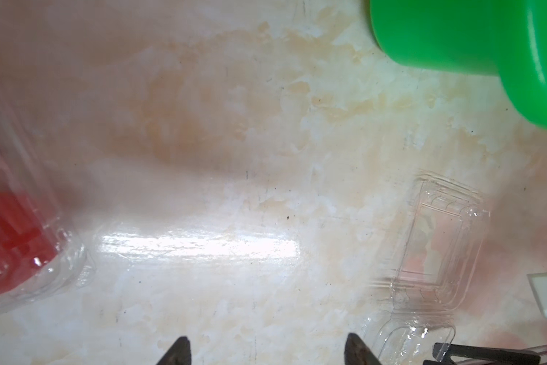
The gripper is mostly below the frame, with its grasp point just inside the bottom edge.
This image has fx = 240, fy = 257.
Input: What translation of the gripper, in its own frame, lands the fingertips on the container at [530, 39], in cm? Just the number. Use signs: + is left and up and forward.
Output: (-7, 10, 2)
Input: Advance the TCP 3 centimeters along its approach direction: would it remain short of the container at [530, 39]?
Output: no
